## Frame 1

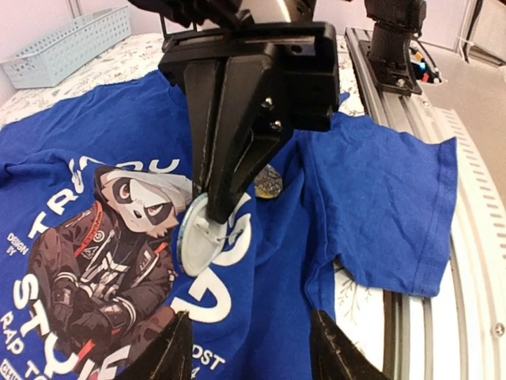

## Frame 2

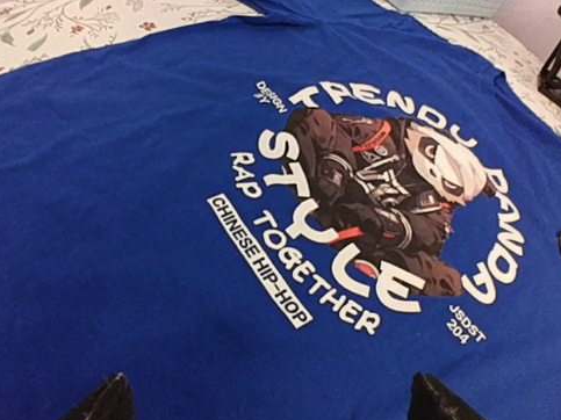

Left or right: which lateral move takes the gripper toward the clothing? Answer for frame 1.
left
